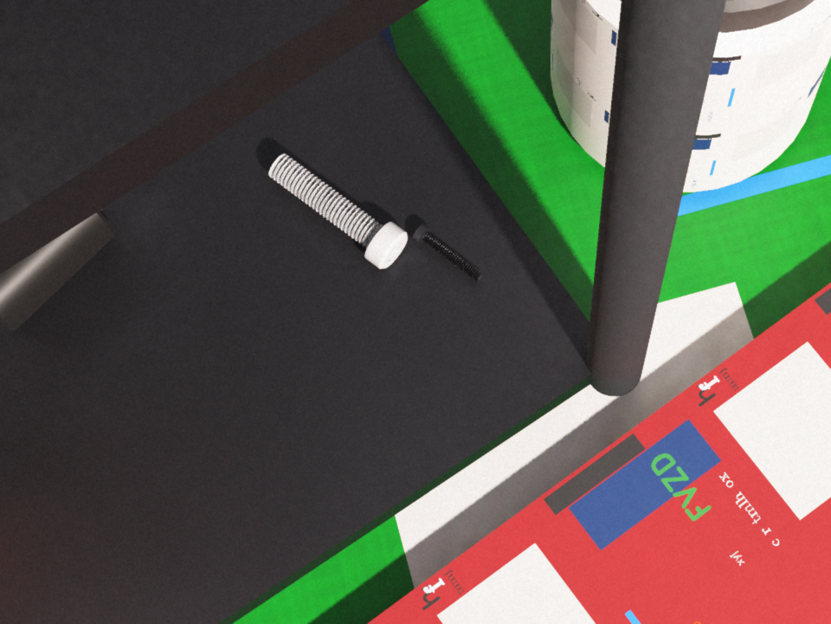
Q1. Looking at this photo, what's the depth of the point at 694,612?
A) 48.2 cm
B) 94.6 cm
A1. A) 48.2 cm

Q2. How far does the camera sit from the bolt at 445,251?
A) 79.6 cm
B) 124.9 cm
C) 32.3 cm
D) 50.7 cm
A2. D) 50.7 cm

Q3. Depth of the point at 188,553 from the viewer?
A) 49.3 cm
B) 106.2 cm
A3. A) 49.3 cm

Q4. The point at 787,260 is how far from the camera?
A) 51.7 cm
B) 30.4 cm
A4. A) 51.7 cm

Q5. what is distance between the bolt at 445,251 and the point at 787,260
A) 9.7 cm
B) 16.2 cm
A5. A) 9.7 cm

Q6. Depth of the point at 514,458 from the viewer?
A) 105.8 cm
B) 50.7 cm
A6. B) 50.7 cm

